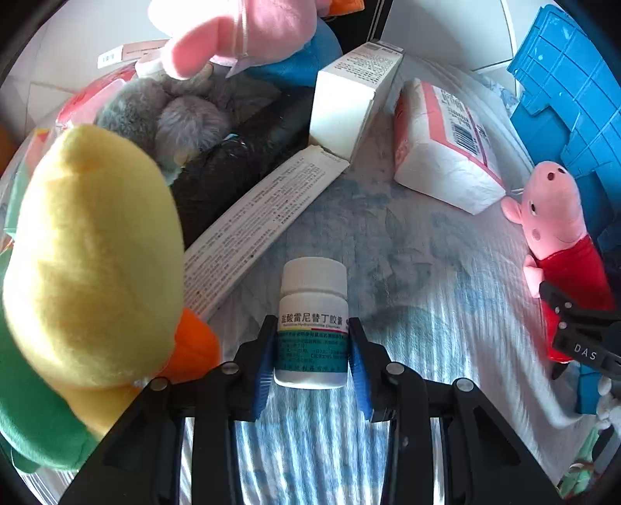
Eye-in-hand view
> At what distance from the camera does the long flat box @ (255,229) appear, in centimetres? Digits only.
12.7
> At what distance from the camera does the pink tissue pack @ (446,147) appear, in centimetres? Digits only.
12.8
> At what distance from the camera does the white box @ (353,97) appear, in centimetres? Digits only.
11.5
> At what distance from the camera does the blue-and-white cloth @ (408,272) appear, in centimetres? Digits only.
15.3
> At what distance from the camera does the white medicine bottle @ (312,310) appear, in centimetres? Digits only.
10.4
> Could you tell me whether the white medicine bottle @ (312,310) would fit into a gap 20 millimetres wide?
no
